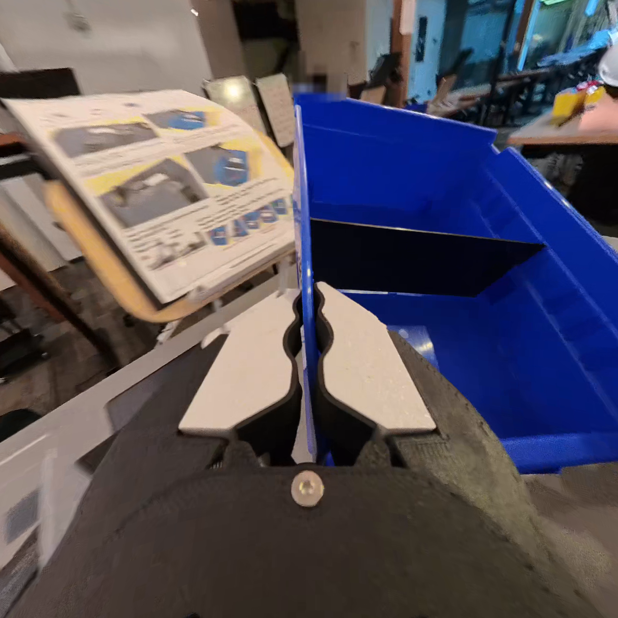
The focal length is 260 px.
- how far past the surface at (566, 412) is the surface at (56, 364), depth-wise
- 156.7 centimeters
- In this image, is the surface at (566, 457) over 10 centimeters away from the camera?
- Yes
- Give me the direct distance from the surface at (56, 364) to the surface at (522, 385).
- 245.0 centimeters
